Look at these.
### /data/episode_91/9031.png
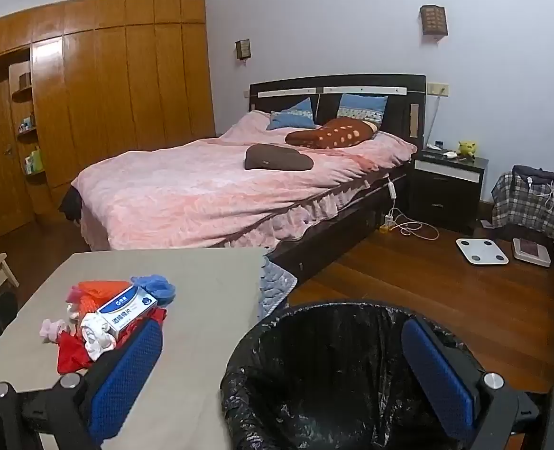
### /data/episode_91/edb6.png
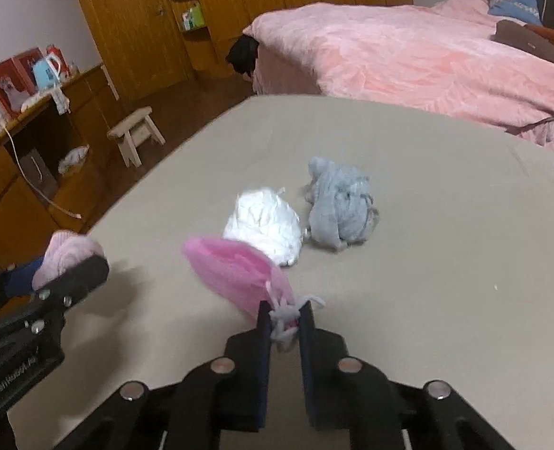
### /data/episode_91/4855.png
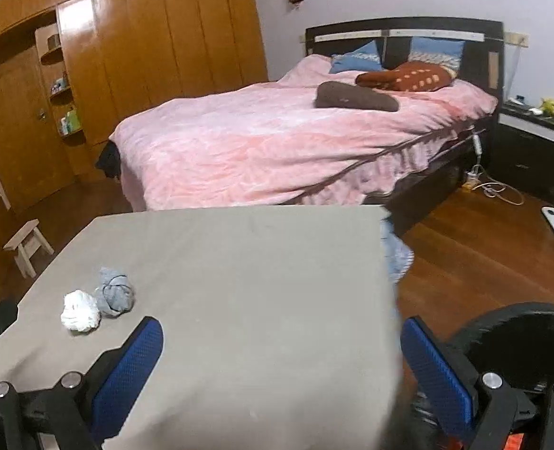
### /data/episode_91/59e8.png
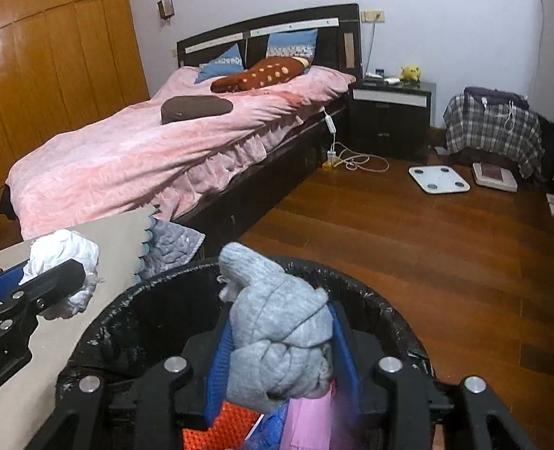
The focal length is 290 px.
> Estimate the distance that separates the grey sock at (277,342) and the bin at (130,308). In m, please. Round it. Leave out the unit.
0.3
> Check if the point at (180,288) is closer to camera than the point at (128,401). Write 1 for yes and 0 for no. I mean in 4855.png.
0
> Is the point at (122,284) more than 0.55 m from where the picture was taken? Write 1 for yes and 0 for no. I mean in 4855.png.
0
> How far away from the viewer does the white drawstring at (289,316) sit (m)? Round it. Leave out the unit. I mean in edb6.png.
0.1
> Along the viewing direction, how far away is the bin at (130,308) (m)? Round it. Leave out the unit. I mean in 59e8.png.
0.3
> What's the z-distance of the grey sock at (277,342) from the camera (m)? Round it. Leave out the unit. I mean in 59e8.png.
0.1
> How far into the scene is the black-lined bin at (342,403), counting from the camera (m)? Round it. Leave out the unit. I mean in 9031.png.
0.4
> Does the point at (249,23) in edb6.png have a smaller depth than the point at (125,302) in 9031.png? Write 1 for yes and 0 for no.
0
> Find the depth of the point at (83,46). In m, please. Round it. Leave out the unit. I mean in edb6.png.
2.3
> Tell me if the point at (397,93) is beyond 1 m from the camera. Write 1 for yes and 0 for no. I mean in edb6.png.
0
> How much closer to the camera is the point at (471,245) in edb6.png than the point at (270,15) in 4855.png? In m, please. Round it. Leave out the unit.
2.6
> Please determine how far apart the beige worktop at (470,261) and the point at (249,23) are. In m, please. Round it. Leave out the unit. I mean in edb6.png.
3.0
